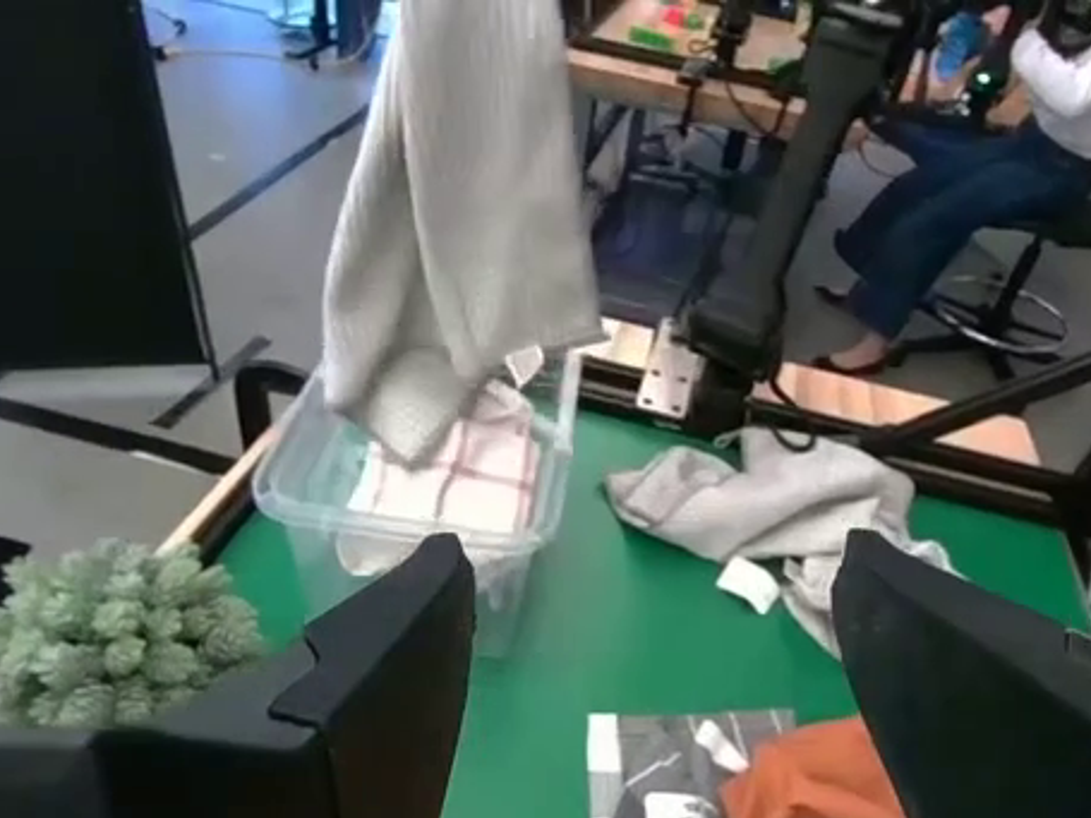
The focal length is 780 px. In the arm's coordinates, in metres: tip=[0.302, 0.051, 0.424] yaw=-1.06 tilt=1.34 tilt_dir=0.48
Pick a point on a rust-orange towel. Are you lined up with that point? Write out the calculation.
Rust-orange towel: pixel (816, 814)
Spot straight below the gripper: below the image
Error right in the image ≈ 0.158 m
Error up in the image ≈ 0.163 m
Image right, in the arm's axes = (cos(yaw), sin(yaw)) = (cos(-1.06), sin(-1.06)) = (0.489, -0.872)
Image up, in the arm's axes = (-sin(yaw), cos(yaw)) = (0.872, 0.489)
Move = error right × image right + error up × image up = 0.158 × (0.489, -0.872) + 0.163 × (0.872, 0.489) = (0.219, -0.058) m
Goal = tip + move = (0.302, 0.051) + (0.219, -0.058) = (0.521, -0.007) m
Distance to move = √(0.219² + (-0.058)²) = 0.227 m
Lined up (within 0.02 m)? 0.227 ≥ 0.02, so no
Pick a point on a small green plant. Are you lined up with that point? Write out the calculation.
Small green plant: pixel (123, 624)
Spot straight below the gripper: below the image
Error right in the image ≈ -0.215 m
Error up in the image ≈ 0.193 m
Image right, in the arm's axes = (cos(yaw), sin(yaw)) = (cos(-1.06), sin(-1.06)) = (0.489, -0.872)
Image up, in the arm's axes = (-sin(yaw), cos(yaw)) = (0.872, 0.489)
Move = error right × image right + error up × image up = -0.215 × (0.489, -0.872) + 0.193 × (0.872, 0.489) = (0.063, 0.282) m
Goal = tip + move = (0.302, 0.051) + (0.063, 0.282) = (0.365, 0.333) m
Distance to move = √(0.063² + 0.282²) = 0.289 m
Lined up (within 0.02 m)? 0.289 ≥ 0.02, so no
